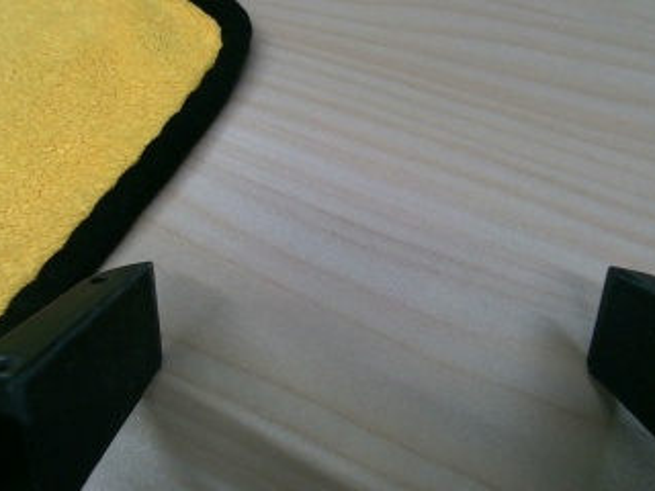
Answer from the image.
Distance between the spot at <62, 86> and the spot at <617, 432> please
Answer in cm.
about 16.5 centimeters
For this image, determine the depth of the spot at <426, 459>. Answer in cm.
about 8.8 centimeters
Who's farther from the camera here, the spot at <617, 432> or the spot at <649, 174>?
the spot at <649, 174>
